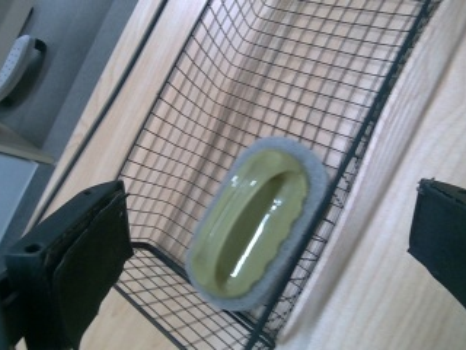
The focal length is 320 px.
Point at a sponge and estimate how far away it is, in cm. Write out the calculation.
Location: (254, 223)
Edges: (211, 303), (302, 145)
Span in pixels = √((302 - 211)² + (303 - 145)²) = 182 px
True span ≈ 13.4 cm
Depth = focal length × true span / span in pixels = 320 × 13.4 / 182 = 23.6 cm
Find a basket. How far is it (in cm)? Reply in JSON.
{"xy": [284, 72], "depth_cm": 27.9}
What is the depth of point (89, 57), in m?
1.426
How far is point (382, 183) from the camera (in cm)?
22.6
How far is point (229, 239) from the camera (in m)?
0.223
